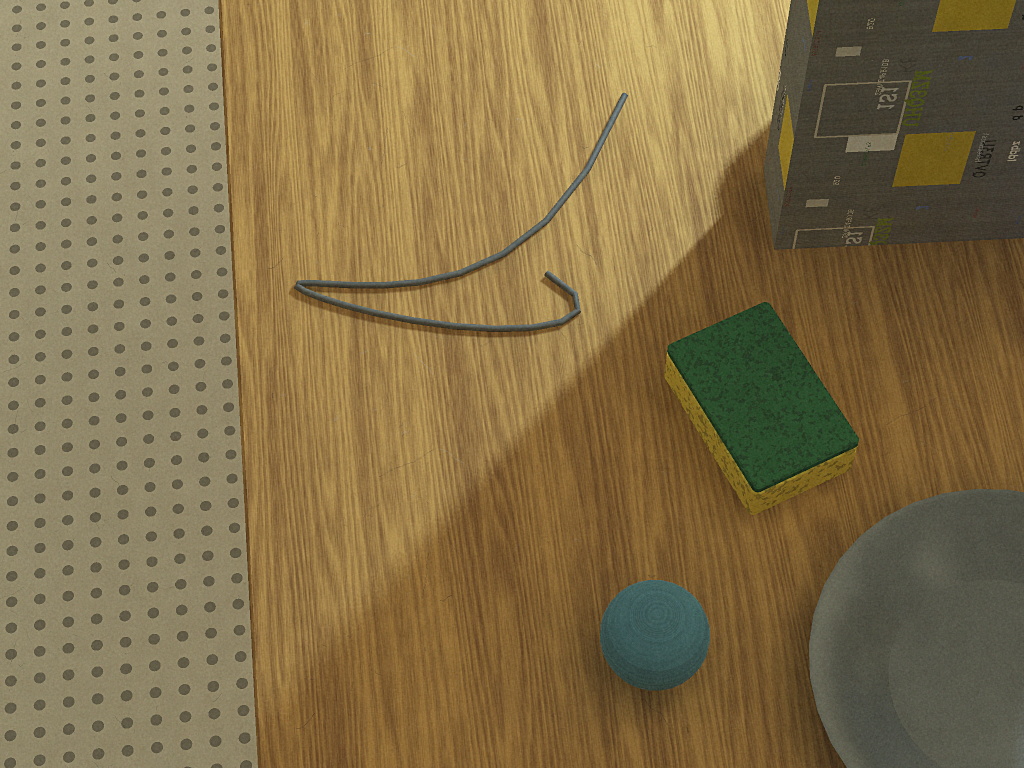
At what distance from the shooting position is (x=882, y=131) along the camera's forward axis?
3.682ft

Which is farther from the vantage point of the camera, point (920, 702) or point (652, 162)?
point (652, 162)

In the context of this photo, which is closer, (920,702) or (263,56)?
(920,702)

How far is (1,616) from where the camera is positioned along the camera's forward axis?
213.2 cm

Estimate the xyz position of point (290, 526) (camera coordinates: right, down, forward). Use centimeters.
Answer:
(-12.1, 7.8, 113.7)

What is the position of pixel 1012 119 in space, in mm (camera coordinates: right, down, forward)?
(269, -142, 1118)

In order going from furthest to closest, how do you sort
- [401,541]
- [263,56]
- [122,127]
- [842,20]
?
[122,127]
[263,56]
[401,541]
[842,20]

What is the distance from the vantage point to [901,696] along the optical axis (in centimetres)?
108.1

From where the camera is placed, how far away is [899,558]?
3.632 ft

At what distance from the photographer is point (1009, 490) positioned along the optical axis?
3.658 ft

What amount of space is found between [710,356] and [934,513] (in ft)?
0.485

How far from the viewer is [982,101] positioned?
1103 mm

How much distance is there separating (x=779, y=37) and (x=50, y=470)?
1169mm

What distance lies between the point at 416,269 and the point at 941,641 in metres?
0.368

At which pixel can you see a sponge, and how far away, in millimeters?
(760, 407), 1130 millimeters

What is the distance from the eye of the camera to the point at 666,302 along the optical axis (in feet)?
3.951

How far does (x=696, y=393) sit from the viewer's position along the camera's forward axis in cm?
113.5

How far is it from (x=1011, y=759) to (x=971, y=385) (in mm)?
221
